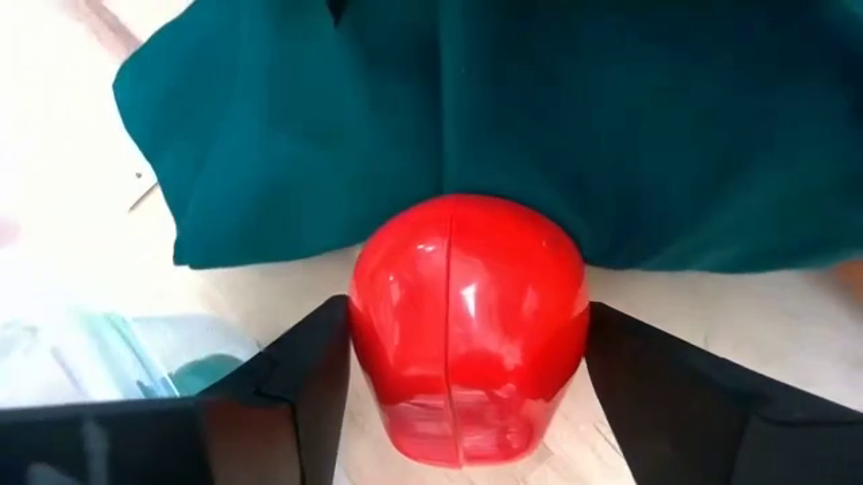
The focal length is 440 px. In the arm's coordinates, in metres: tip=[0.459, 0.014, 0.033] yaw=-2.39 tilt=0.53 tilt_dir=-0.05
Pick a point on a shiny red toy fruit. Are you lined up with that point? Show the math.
Shiny red toy fruit: at (464, 317)
Spot straight below the gripper: (471, 319)
Gap right in the image ≈ 0.006 m
Gap up in the image ≈ 0.004 m
Image right, in the arm's axes = (cos(yaw), sin(yaw)) = (cos(-2.39), sin(-2.39)) = (-0.731, -0.683)
Image up, in the arm's axes = (-sin(yaw), cos(yaw)) = (0.683, -0.731)
Move = gap right * image right + gap up * image up = 0.006 * (-0.731, -0.683) + 0.004 * (0.683, -0.731) = (-0.002, -0.007) m
Target = tip + move = (0.459, 0.014) + (-0.002, -0.007) = (0.457, 0.007) m
Length of the move = sqrt((-0.002)^2 + (-0.007)^2) = 0.007 m
Lined up (within 0.02 m)? 0.007 < 0.02, so yes
